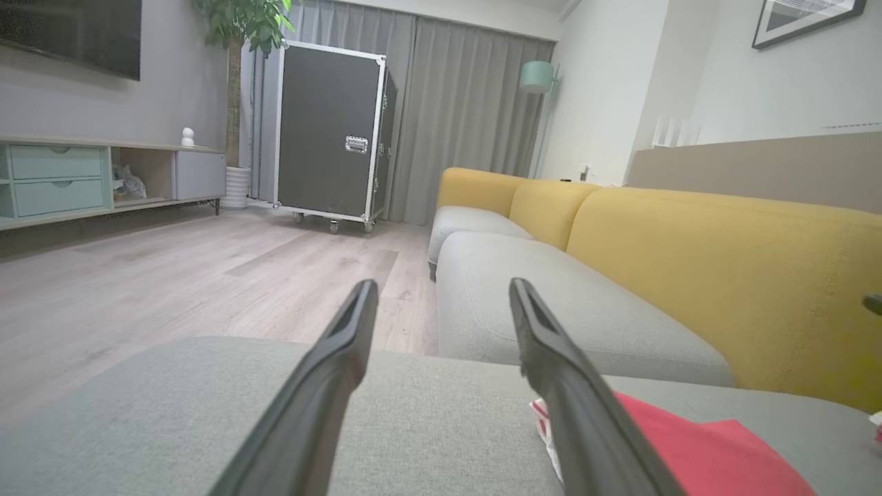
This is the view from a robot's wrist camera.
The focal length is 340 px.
1. Before I go further, how long is the black wheeled case at (x=330, y=131), in centimeters? Return JSON.
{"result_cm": 117}
2. Which object, the yellow-backed grey sofa at (x=690, y=261) or the black wheeled case at (x=330, y=131), has more distance to the camera? Return JSON.
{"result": "black wheeled case"}
3. Looking at the picture, what's the actual width of the black wheeled case at (x=330, y=131), in centimeters? Return JSON.
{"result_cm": 73}
